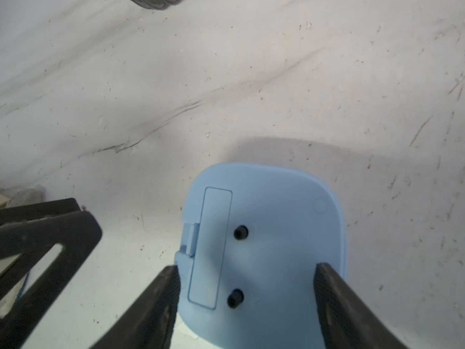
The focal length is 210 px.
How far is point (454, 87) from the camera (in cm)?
12.7
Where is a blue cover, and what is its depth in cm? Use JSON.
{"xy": [277, 201], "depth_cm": 11.1}
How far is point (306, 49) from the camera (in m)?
0.158
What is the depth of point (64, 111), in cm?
23.2
